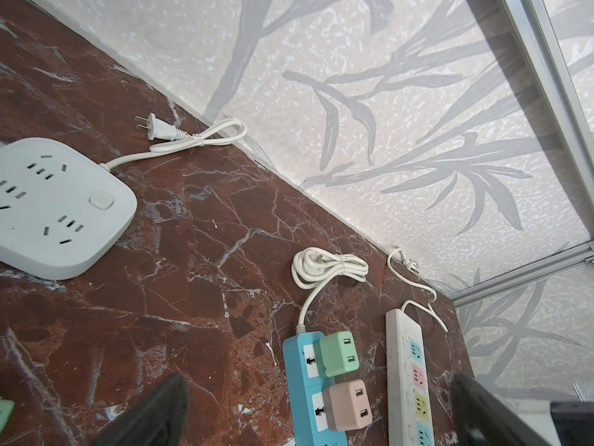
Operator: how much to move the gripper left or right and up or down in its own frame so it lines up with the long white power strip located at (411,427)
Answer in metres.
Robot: right by 0.138 metres, then down by 0.318 metres
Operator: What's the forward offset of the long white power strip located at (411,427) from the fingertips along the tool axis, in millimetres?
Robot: 168 millimetres
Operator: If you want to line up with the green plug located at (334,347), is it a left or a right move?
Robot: right
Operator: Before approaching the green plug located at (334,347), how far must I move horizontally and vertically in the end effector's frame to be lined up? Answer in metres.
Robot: right by 0.021 metres, then down by 0.155 metres
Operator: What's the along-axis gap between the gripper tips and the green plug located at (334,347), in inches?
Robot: 6.2 inches
